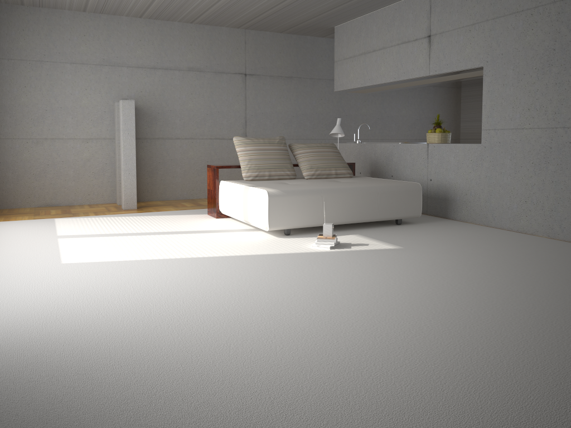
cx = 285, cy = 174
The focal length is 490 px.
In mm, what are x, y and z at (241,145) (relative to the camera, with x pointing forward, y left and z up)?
(6720, 597, 394)

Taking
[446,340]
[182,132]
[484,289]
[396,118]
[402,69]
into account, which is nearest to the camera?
[446,340]

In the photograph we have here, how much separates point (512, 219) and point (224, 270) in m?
3.60

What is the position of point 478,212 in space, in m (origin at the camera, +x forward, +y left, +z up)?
(6.18, -2.42, -0.47)

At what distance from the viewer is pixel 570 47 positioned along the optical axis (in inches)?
199

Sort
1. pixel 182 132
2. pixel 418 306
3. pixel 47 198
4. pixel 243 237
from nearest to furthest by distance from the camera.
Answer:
pixel 418 306
pixel 243 237
pixel 47 198
pixel 182 132

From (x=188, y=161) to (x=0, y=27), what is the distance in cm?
357

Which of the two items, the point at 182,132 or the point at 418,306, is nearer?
the point at 418,306

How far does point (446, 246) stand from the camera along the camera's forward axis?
4919mm

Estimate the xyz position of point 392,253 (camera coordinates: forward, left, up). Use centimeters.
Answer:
(460, -100, -74)

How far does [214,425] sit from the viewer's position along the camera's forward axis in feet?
5.94

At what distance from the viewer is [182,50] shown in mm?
8739

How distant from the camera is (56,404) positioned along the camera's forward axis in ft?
6.42

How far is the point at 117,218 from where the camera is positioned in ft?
22.1

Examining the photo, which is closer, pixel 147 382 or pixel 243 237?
pixel 147 382

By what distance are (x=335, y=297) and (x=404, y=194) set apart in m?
3.05

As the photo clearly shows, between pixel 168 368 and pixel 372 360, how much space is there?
0.96 m

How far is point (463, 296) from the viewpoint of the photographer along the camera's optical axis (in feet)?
10.9

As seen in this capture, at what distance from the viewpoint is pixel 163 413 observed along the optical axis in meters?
1.89

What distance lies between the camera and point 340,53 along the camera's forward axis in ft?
29.2

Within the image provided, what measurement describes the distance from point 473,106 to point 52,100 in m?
8.82

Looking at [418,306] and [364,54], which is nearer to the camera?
[418,306]

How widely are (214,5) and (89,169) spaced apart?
11.1 ft
